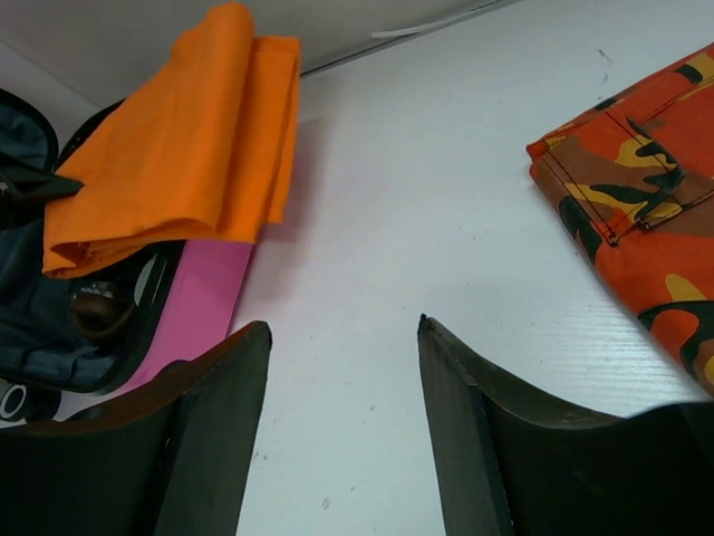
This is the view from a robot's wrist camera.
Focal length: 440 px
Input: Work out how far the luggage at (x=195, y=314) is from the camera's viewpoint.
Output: 440 mm.
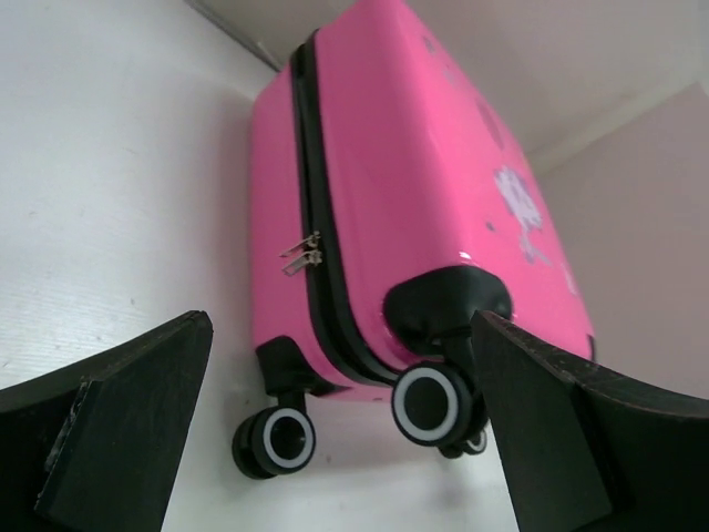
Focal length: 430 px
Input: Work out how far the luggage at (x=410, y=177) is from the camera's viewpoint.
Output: 330 mm.
